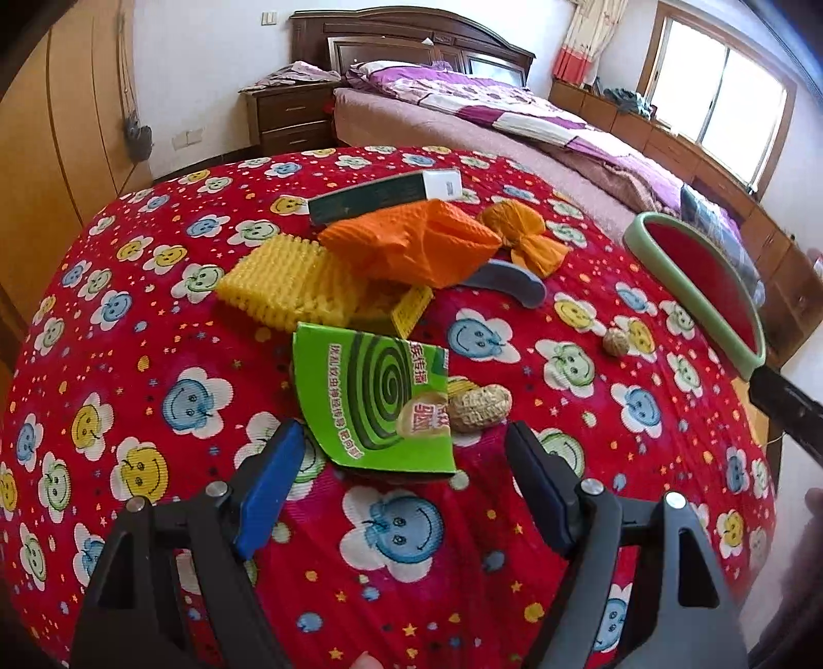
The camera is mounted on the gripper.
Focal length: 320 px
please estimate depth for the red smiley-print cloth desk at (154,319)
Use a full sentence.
From where the picture was taken, the red smiley-print cloth desk at (154,319) is about 14.0 cm away.
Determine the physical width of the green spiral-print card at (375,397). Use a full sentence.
From the image, the width of the green spiral-print card at (375,397) is estimated at 5.7 cm.
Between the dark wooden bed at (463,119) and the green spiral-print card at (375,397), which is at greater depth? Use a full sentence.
Looking at the dark wooden bed at (463,119) and the green spiral-print card at (375,397), the one further back is the dark wooden bed.
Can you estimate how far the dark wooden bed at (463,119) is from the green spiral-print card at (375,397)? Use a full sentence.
A straight line from the green spiral-print card at (375,397) to the dark wooden bed at (463,119) would be 121.1 cm long.
